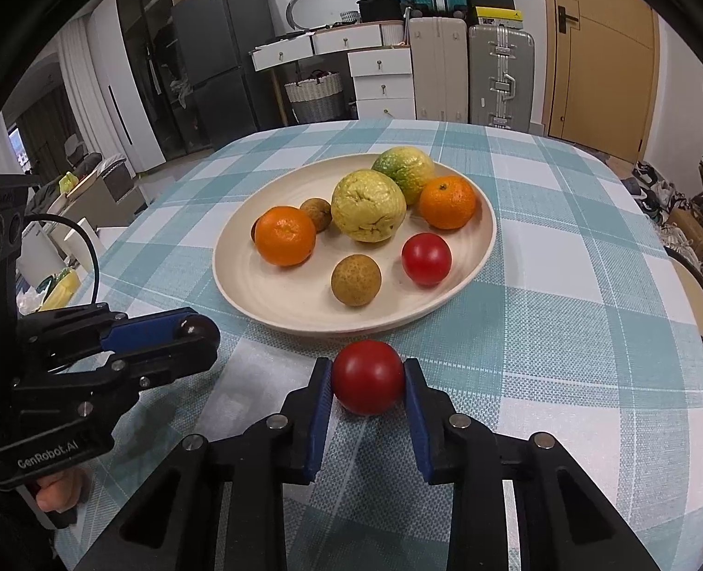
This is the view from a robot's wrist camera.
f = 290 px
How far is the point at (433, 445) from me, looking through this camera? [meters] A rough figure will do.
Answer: 0.07 m
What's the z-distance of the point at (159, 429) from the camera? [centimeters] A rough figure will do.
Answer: 13 cm
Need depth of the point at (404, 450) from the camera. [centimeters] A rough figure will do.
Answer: 11 cm
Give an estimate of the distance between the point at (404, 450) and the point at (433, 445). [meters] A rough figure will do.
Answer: 0.05 m
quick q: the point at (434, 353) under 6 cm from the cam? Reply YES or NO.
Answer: NO
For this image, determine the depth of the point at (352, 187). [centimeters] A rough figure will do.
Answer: 17 cm
